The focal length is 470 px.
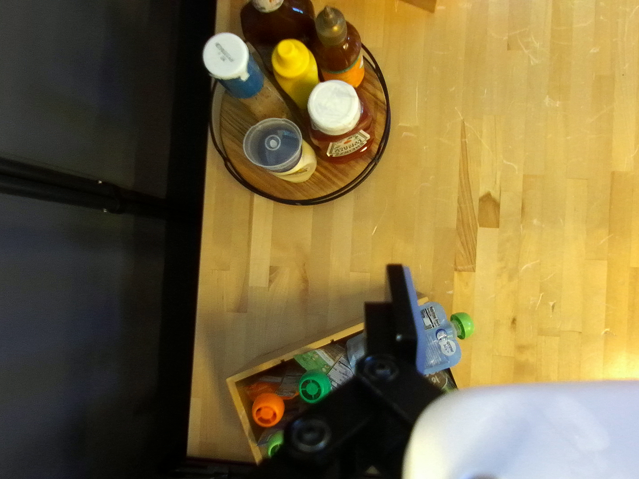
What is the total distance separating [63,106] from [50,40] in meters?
0.080

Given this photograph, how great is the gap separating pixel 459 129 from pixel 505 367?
32.7cm

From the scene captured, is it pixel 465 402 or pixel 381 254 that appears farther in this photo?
pixel 381 254

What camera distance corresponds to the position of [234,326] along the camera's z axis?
661 mm

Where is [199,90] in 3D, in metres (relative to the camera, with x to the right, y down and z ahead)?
(-0.236, -0.296, 0.949)

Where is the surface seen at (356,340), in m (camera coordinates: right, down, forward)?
(0.045, 0.124, 0.568)

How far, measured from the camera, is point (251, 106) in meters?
0.510

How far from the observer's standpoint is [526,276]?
0.605 metres

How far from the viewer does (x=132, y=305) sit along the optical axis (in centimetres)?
78.7

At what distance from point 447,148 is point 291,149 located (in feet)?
0.816

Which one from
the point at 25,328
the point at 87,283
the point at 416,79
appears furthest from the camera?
the point at 87,283

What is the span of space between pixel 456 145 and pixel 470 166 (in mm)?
34

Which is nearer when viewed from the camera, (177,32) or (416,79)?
(416,79)

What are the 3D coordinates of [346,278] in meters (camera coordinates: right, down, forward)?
(0.038, 0.054, 0.641)

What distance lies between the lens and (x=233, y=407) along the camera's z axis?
25.76 inches

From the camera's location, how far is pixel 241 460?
64.9cm

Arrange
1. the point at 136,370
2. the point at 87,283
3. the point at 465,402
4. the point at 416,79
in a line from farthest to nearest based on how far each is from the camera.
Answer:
the point at 136,370, the point at 87,283, the point at 416,79, the point at 465,402

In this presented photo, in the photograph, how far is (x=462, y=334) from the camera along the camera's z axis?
1.842 ft

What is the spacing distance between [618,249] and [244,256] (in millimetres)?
503

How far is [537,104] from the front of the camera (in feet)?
2.014

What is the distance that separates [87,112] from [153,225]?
22.5 cm

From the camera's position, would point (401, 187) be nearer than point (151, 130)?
Yes

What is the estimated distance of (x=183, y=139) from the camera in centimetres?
91.7
